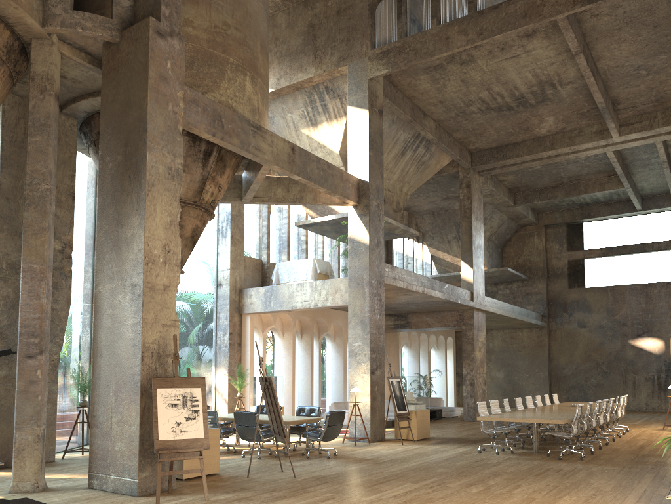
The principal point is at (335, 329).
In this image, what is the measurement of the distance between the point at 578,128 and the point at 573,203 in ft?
28.2

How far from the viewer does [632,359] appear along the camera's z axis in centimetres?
2546

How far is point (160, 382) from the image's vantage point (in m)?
7.40

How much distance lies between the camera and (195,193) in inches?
438

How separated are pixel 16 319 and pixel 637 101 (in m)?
16.8

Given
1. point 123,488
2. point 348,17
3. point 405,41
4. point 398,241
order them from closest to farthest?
point 123,488 < point 405,41 < point 348,17 < point 398,241

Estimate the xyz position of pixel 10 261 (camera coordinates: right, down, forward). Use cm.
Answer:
(-545, -115, 966)

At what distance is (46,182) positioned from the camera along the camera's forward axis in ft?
26.5

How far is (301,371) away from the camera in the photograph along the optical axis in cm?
1896

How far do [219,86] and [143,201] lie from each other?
379 centimetres

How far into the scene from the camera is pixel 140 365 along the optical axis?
297 inches

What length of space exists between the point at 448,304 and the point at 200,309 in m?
41.7

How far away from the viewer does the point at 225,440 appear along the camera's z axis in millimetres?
12758

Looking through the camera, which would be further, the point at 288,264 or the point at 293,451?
the point at 288,264

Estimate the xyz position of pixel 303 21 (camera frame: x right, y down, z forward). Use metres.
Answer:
(-0.85, -8.23, 15.38)

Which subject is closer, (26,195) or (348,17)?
(26,195)

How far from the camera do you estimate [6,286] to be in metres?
9.59

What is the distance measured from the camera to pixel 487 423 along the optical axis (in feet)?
38.8

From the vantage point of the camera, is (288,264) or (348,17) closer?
(348,17)

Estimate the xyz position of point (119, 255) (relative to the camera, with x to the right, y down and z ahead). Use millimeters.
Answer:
(-2982, -1026, 7953)

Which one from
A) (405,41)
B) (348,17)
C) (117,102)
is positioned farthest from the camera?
(348,17)

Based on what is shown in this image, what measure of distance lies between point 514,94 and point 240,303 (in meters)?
9.65

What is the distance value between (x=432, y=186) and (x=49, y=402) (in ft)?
53.2
